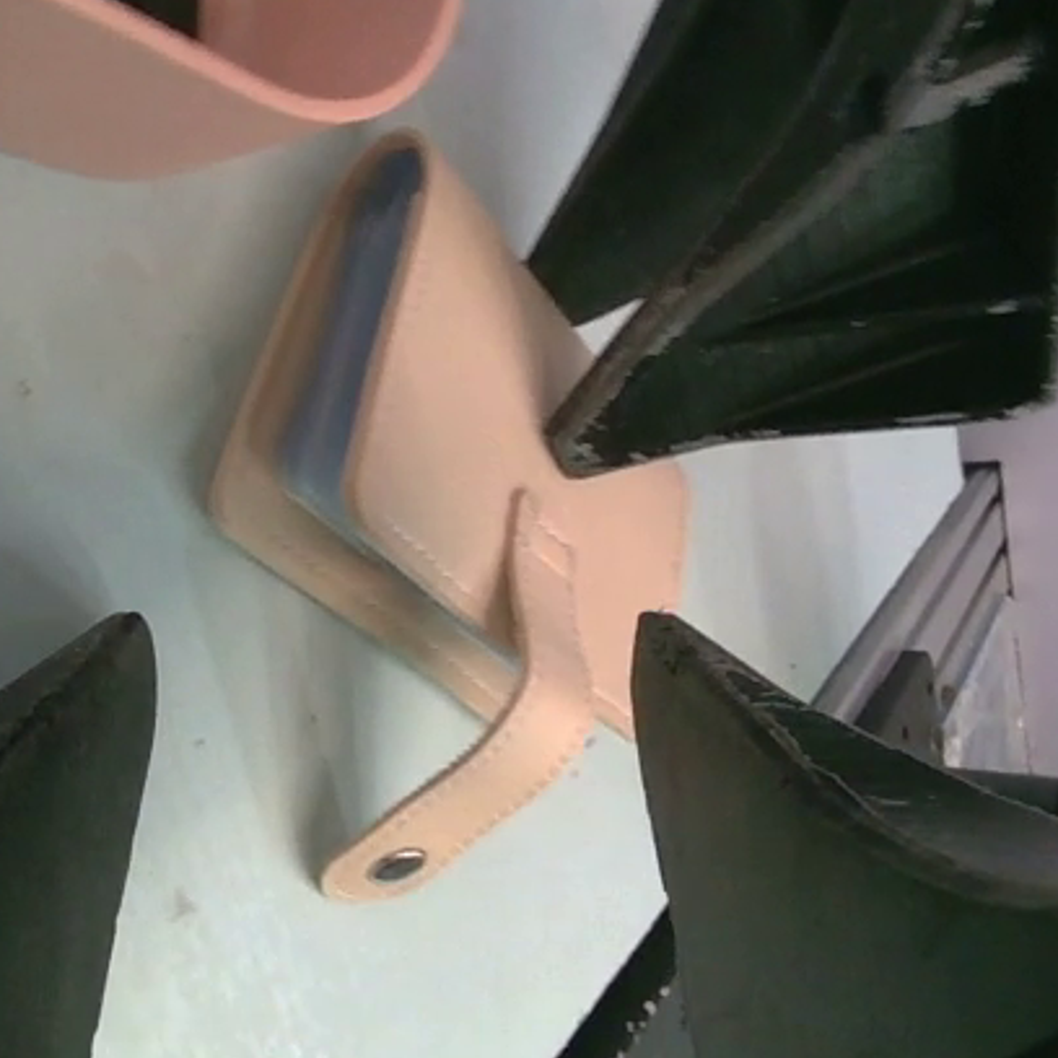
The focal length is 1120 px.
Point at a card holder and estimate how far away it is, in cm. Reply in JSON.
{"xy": [392, 493], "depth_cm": 16.1}
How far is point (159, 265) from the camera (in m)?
0.161
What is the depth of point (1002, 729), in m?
0.578
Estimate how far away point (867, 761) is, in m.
0.094
